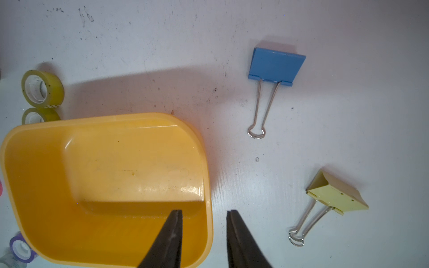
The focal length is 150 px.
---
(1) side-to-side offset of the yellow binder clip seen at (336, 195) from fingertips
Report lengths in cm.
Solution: From here, 14.8cm to the right.
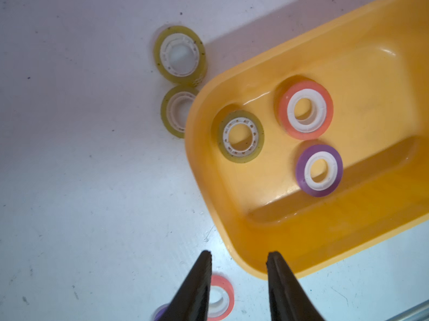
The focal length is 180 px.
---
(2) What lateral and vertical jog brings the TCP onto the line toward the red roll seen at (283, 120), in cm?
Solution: Correction is 4.6cm to the right and 3.9cm up.
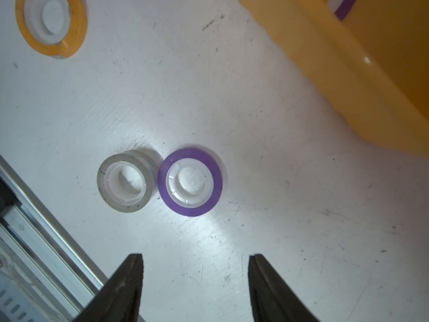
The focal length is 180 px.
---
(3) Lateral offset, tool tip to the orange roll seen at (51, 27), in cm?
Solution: My estimate is 12.1cm to the left.
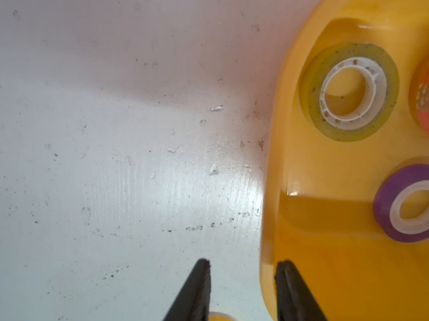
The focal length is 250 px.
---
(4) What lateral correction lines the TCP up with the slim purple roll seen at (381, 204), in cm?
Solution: Roughly 9.4cm to the right for the slim purple roll seen at (381, 204).
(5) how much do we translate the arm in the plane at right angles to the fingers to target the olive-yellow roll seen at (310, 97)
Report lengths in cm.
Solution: Shift 3.7cm to the right and 4.5cm up.
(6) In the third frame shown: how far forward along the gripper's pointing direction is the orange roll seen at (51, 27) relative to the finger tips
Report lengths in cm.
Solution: That'd be 11.1cm.
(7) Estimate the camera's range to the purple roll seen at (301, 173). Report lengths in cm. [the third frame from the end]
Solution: Its depth is about 19.8cm.
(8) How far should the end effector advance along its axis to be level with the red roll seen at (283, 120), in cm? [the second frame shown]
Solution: Around 11.6cm to go.
